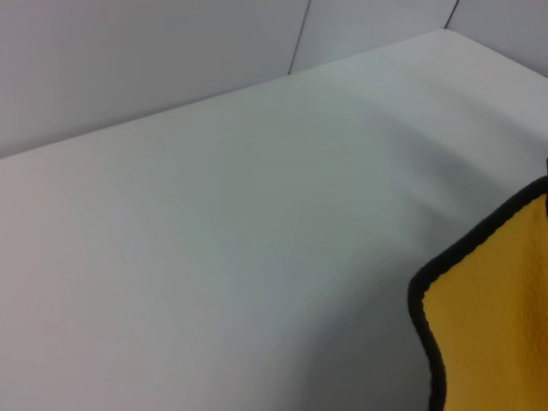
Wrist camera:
measured depth of the surface at x=396, y=73	24.8 inches
the surface at x=365, y=390 distance from viewpoint	11.0 inches
the surface at x=134, y=140-to-surface at x=442, y=32 depth gap	16.0 inches
